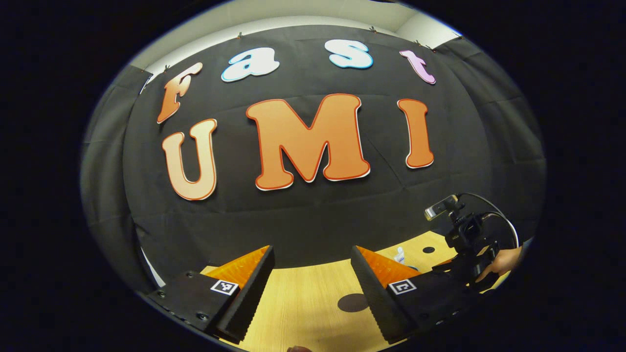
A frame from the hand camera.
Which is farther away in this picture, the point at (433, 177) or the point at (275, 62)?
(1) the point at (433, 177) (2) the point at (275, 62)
(1)
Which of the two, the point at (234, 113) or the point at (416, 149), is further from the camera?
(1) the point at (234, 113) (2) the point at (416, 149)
(2)
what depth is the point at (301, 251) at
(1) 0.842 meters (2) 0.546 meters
(2)
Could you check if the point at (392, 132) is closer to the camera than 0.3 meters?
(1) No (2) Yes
(1)
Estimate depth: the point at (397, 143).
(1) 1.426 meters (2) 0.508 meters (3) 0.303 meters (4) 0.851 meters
(2)
